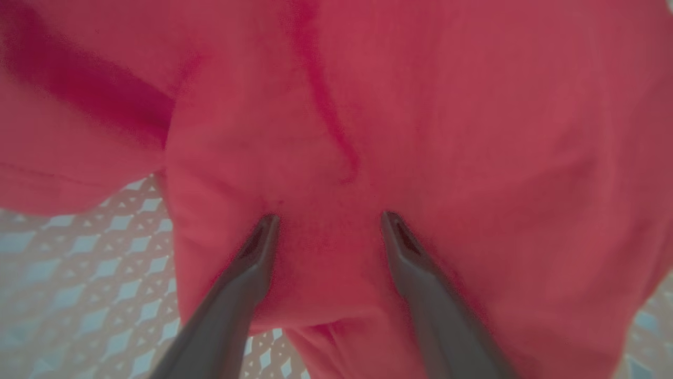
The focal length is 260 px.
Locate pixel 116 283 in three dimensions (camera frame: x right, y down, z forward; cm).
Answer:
(-11.1, 4.2, 12.3)

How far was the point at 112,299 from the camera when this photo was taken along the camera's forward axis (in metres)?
0.12

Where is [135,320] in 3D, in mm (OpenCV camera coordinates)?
(-101, 60, 122)

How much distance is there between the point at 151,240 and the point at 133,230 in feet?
0.03

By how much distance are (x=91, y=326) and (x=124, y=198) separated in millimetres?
67

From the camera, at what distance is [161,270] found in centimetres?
14.1

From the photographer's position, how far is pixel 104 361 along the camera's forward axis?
106mm

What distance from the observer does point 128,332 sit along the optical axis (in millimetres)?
117

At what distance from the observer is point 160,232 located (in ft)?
0.49

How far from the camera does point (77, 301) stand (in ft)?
0.35

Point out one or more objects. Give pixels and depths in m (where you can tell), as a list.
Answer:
- basket (79, 263): 0.114 m
- clothing (420, 106)

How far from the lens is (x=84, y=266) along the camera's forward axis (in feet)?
0.38

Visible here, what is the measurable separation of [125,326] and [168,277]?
0.03m

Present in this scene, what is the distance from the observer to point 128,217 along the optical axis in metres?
0.14
